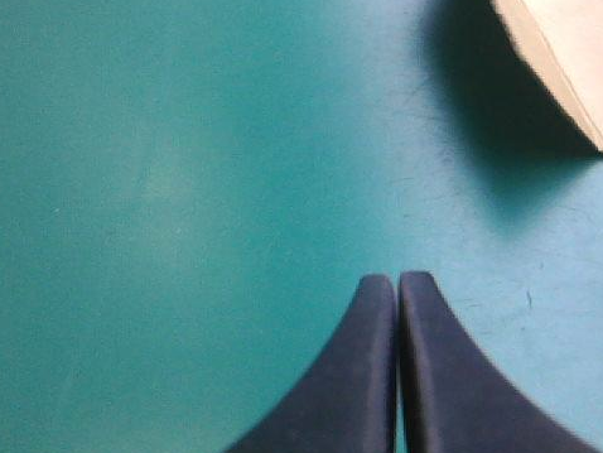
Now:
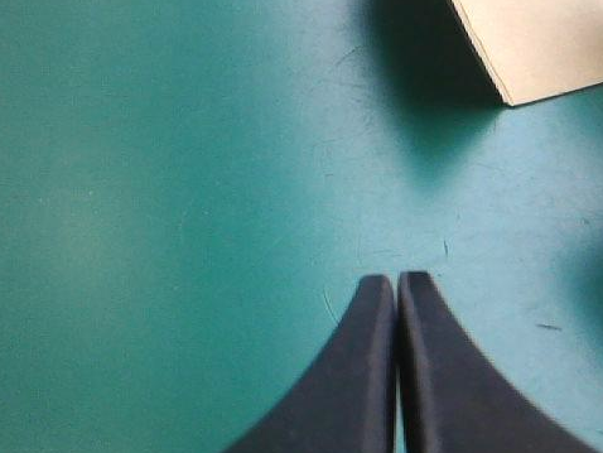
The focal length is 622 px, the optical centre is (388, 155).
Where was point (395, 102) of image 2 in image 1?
[474, 136]
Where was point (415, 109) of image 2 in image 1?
[496, 143]
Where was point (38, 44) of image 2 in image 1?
[119, 71]
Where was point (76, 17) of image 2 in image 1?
[154, 42]
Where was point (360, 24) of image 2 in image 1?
[436, 49]
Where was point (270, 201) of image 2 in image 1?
[349, 242]
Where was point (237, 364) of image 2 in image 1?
hidden
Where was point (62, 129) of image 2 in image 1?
[145, 161]
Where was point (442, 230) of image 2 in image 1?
[525, 279]
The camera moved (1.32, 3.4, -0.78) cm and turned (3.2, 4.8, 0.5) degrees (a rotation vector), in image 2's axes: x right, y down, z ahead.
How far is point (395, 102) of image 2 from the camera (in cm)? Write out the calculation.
Match in image 1: (474, 136)
Lens distortion: small
With the camera's turn undone = (474, 136) rotated by (-3.2, -4.8, -0.5) degrees = (421, 170)
Parallax in y = 170 − 102 = 68 px
Pixels from centre = 170 − 155 = 15 px
Depth = (focal length × move down − pixels from centre × move ahead) / parallax = (622 × 3.4 − 15 × (-0.78)) / 68 = (2114.8 − (-11.7)) / 68 = 2126.5 / 68 = 31.3 cm
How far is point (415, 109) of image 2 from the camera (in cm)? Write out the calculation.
Match in image 1: (496, 143)
Lens distortion: small
With the camera's turn undone = (496, 143) rotated by (-3.2, -4.8, -0.5) degrees = (443, 177)
Parallax in y = 177 − 109 = 68 px
Pixels from centre = 177 − 155 = 22 px
Depth = (focal length × move down − pixels from centre × move ahead) / parallax = (622 × 3.4 − 22 × (-0.78)) / 68 = (2114.8 − (-17.16)) / 68 = 2131.96 / 68 = 31.4 cm
